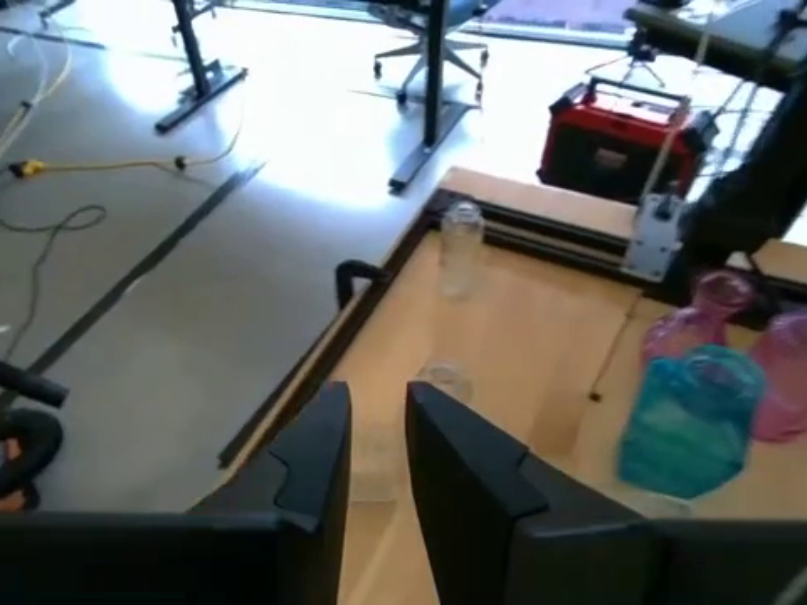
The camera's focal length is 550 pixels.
sideways alignment to the blue vase at (683, 446) - right 21.7 centimetres
sensor-to-pink vase at (802, 352) distance - 38.1 centimetres
the blue vase at (683, 446) offset from the jaw tips along pointing direction - 19.6 centimetres
the blue vase at (683, 446) vertical alignment error from the tool axis, hand camera - down 14.4 centimetres
the pink vase at (802, 352) L/R of the gripper - right
